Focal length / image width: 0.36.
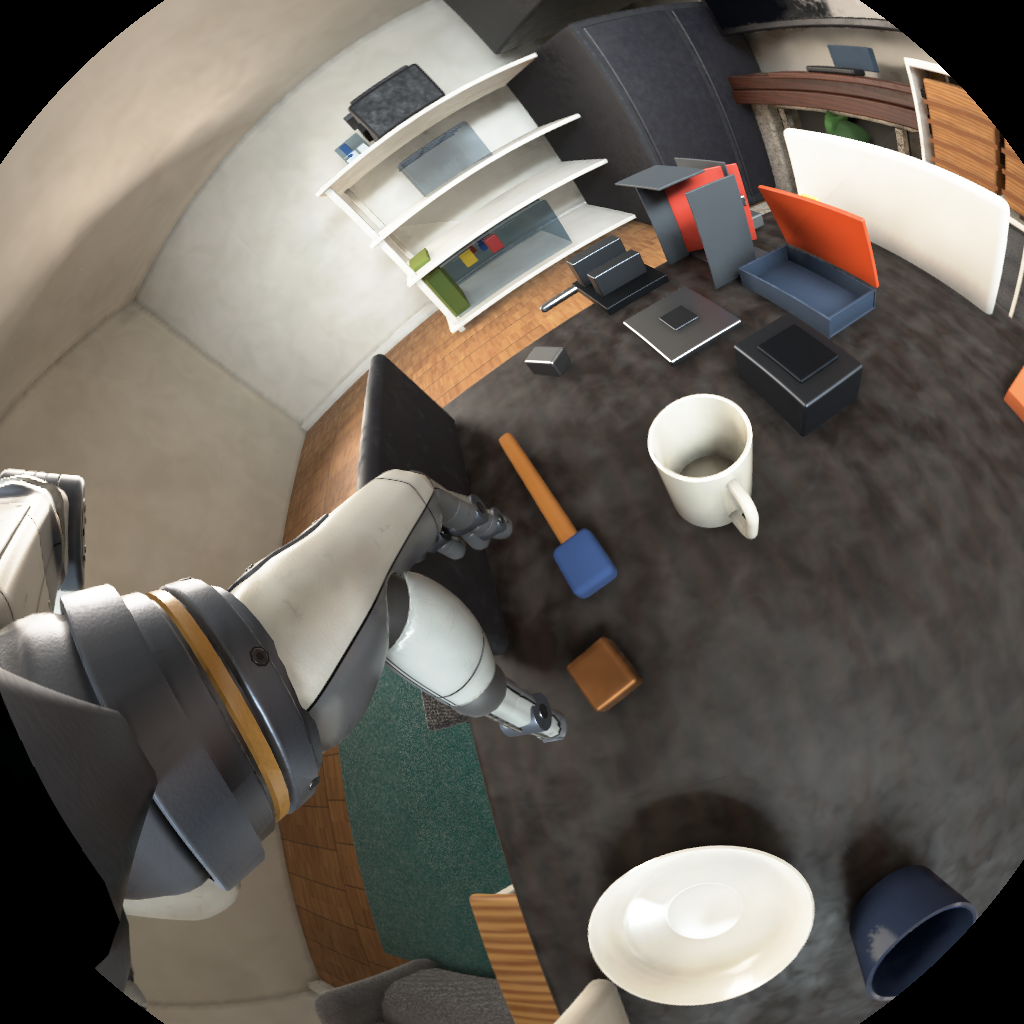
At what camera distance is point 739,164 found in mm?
1318

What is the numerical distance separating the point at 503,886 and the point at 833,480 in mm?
1390

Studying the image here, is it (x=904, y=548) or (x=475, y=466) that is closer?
(x=904, y=548)

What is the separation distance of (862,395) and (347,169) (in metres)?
2.693

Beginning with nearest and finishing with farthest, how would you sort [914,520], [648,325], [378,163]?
[914,520] → [648,325] → [378,163]

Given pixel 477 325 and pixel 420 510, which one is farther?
pixel 477 325

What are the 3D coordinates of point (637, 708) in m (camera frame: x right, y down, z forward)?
(0.112, 0.176, 0.289)

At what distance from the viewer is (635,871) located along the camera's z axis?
0.177 m

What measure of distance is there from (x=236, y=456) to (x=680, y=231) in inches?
141.91

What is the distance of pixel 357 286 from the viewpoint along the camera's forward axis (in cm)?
287.2

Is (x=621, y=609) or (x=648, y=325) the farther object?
(x=648, y=325)

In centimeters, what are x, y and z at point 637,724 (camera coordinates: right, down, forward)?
(11.2, 18.9, 28.2)

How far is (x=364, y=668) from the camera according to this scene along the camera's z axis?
2.91 inches

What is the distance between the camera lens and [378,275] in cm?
285.4

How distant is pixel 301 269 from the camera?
2552mm

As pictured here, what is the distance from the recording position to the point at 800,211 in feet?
0.882

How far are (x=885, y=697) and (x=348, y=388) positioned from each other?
167.67 inches

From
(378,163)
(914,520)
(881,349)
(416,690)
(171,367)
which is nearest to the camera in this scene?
(914,520)

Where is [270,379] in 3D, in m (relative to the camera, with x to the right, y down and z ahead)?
(-2.604, -1.429, 3.263)

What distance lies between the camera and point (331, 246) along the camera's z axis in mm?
2491

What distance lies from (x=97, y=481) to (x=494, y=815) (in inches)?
119.66

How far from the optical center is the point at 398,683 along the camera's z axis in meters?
1.403

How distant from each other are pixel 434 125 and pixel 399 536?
3747 mm
